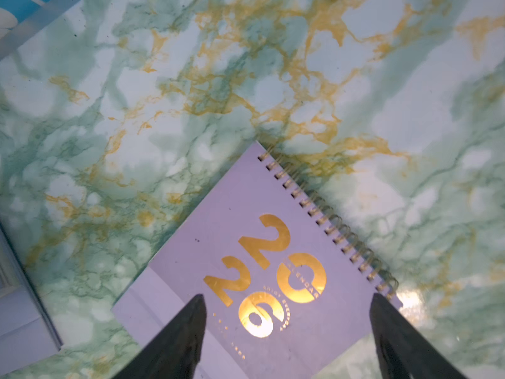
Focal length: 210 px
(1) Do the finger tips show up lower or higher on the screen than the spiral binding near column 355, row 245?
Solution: Lower.
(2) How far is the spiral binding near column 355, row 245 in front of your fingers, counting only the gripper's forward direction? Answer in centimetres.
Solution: ~6.1 centimetres.
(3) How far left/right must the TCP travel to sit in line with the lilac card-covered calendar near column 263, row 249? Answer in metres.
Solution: 0.016 metres left.
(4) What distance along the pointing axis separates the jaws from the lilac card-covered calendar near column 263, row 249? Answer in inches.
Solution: ~2.5 inches.
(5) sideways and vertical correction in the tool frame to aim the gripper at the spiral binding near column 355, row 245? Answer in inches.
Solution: 2.1 inches right; 0.8 inches down.
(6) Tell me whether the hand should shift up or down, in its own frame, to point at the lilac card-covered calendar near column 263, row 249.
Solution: Down.
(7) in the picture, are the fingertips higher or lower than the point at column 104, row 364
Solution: Higher.
